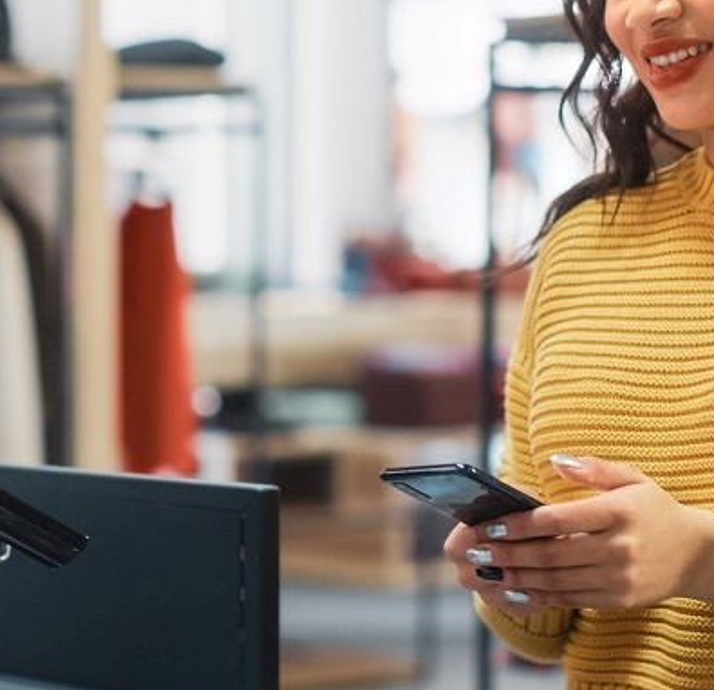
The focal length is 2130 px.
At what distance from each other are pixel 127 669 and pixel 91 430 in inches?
130

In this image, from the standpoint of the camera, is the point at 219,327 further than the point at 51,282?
Yes

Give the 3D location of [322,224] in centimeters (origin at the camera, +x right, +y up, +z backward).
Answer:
(-17, 59, -1039)

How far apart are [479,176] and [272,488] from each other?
8480 mm

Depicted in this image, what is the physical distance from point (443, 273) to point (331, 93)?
222 centimetres

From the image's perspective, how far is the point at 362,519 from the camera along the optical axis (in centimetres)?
666

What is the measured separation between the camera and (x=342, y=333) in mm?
7329

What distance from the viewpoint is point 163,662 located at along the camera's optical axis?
1731mm

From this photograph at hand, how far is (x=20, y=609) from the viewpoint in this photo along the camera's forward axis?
1.85 m

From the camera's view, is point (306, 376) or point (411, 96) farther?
point (411, 96)

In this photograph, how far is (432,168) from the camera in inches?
398

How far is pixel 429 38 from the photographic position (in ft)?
33.8

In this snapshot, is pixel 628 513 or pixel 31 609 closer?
pixel 628 513

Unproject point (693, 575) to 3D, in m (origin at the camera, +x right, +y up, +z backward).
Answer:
(0.23, -0.16, -1.48)

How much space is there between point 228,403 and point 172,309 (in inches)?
61.0

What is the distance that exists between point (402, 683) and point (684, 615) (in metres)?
4.61

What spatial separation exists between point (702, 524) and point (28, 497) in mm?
641

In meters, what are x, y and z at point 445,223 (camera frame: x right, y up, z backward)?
(0.42, 0.58, -10.06)

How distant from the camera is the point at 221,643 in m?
1.68

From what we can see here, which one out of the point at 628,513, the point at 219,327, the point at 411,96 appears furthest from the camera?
the point at 411,96

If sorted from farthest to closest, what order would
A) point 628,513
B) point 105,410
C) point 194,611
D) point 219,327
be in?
1. point 219,327
2. point 105,410
3. point 194,611
4. point 628,513

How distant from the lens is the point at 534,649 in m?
1.70

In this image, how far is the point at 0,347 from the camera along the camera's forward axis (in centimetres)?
494
